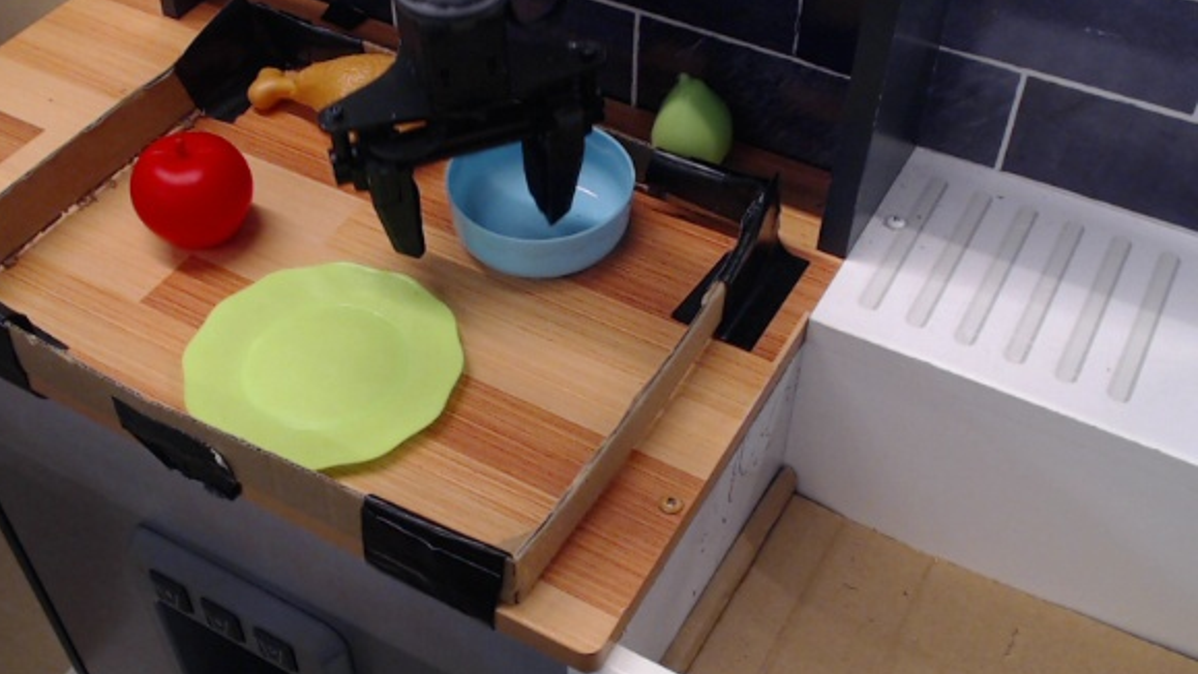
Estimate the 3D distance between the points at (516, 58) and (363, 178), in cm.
6.9
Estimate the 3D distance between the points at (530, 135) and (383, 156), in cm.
5.7
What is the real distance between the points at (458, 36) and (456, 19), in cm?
1.5
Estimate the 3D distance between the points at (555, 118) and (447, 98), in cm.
4.5
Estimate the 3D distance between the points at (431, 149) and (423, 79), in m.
0.03
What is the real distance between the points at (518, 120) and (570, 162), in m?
0.03
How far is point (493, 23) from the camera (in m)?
0.40
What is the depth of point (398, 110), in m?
0.43
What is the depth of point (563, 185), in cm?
47.4
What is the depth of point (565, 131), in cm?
45.1
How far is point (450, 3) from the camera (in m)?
0.40
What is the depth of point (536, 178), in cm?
48.7
